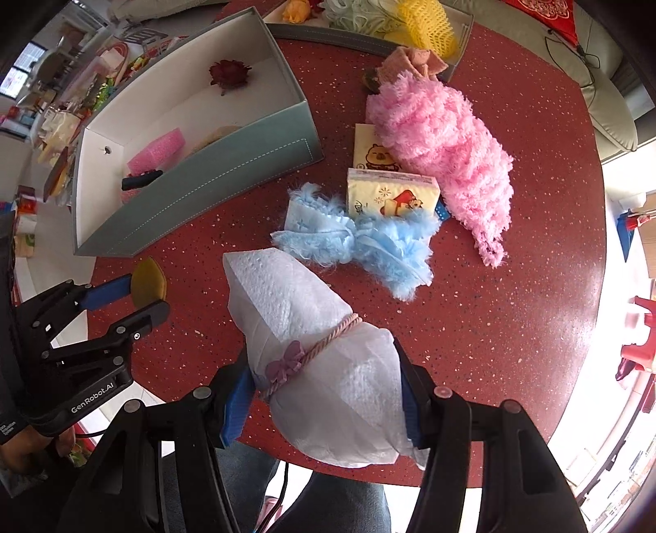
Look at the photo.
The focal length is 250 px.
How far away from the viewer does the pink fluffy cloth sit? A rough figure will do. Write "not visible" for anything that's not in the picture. The camera is 166 mm from the pink fluffy cloth.
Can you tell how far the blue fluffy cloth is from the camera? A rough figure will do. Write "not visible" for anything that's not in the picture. Somewhere near 199 mm.
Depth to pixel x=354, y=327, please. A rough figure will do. Somewhere near 99 mm.
